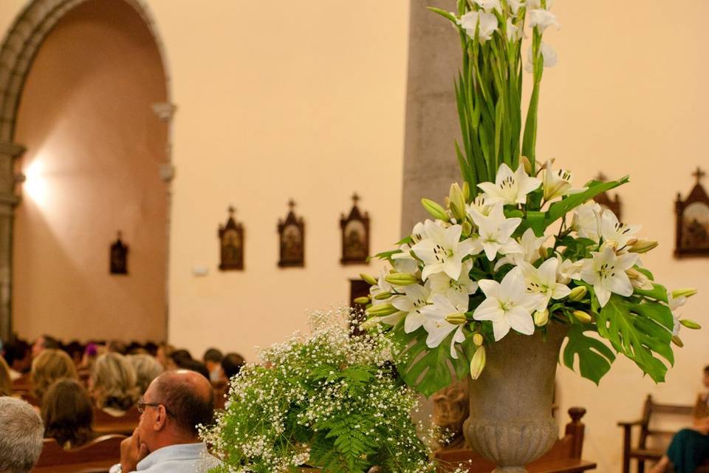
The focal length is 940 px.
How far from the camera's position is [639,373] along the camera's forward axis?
25.3 feet

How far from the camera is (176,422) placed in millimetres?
2727

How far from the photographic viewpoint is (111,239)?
53.4ft

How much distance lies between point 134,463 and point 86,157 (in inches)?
570

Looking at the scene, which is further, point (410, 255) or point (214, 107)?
point (214, 107)

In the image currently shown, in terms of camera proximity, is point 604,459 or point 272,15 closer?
point 604,459

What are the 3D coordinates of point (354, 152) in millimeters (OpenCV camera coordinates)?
(-4, -911, 10172)

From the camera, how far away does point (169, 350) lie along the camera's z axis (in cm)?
1020

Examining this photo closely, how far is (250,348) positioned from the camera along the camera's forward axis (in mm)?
11227

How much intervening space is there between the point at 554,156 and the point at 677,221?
1299mm

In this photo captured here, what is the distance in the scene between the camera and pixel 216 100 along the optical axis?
11.9m

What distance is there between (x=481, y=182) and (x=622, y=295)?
1.43 feet

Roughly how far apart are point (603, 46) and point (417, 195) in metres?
4.31

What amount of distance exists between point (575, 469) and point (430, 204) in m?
2.98

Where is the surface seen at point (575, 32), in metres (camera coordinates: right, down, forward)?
(1.95, -1.80, 8.23)

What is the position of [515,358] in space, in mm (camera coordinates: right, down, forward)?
(353, 266, 2049)

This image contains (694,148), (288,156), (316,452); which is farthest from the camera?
(288,156)

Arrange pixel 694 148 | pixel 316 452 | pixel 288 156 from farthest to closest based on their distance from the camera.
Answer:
pixel 288 156
pixel 694 148
pixel 316 452

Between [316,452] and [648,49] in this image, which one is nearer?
[316,452]

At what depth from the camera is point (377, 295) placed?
6.96ft

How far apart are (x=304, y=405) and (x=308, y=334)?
239 millimetres

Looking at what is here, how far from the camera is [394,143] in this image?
9.75 metres

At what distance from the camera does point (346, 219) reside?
398 inches
